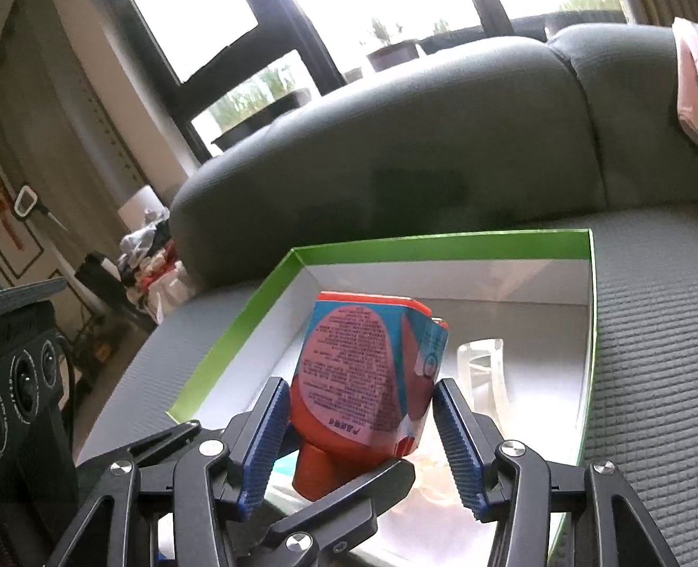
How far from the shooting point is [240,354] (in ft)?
0.935

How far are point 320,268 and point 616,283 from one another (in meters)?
0.279

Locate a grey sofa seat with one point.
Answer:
(681, 363)

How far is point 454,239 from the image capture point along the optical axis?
22.4 cm

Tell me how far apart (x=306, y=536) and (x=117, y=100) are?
1.599m

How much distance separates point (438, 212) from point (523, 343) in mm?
232

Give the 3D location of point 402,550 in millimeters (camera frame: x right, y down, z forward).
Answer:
(28, 148, 134)

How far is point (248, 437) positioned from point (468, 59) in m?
0.451

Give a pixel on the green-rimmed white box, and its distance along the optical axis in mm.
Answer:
[443,247], 234 mm

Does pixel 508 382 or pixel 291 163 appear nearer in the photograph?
pixel 508 382

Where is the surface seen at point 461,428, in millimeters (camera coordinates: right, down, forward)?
(33, 42, 85)

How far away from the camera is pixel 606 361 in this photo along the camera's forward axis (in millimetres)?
161

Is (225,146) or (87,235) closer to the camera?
(225,146)

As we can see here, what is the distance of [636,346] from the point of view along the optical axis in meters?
0.152

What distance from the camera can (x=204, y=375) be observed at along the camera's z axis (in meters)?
0.255

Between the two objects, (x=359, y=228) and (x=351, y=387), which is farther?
(x=359, y=228)

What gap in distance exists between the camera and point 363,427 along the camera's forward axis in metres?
0.096

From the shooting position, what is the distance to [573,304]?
0.666 feet

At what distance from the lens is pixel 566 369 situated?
0.564 ft
